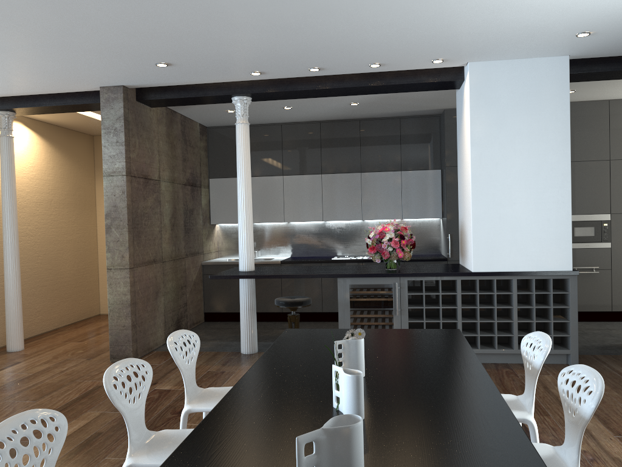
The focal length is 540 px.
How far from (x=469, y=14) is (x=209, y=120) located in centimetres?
470

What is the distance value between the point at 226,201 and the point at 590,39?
5.44 metres

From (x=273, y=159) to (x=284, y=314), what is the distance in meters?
2.37

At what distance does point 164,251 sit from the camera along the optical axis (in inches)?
266

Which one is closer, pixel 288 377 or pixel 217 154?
pixel 288 377

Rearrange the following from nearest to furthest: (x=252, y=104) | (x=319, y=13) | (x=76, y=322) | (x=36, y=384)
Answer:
(x=319, y=13) → (x=36, y=384) → (x=252, y=104) → (x=76, y=322)

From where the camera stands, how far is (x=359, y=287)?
18.2 ft

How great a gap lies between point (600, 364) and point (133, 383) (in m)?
4.62

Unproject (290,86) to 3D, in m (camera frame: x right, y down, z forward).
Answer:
(-0.22, -1.59, 5.82)

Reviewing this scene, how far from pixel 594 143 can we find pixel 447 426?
6.52 meters

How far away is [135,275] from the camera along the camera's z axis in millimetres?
5972

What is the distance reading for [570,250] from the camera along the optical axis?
5.20 meters

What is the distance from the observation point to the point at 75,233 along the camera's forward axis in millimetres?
8387

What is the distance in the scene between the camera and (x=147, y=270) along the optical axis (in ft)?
20.6

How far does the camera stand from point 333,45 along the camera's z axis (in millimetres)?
4651

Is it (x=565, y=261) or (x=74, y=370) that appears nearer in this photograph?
(x=565, y=261)

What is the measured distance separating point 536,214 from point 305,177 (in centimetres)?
383

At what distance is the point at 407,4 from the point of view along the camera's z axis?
3803mm

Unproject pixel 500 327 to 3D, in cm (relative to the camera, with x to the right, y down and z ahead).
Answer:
(199, 98, 564)

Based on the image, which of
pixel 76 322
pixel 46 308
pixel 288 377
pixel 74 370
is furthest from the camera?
pixel 76 322

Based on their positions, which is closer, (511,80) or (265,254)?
(511,80)

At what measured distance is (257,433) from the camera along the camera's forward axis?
1955mm

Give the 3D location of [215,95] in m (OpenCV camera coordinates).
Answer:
(-1.05, -1.52, 5.95)
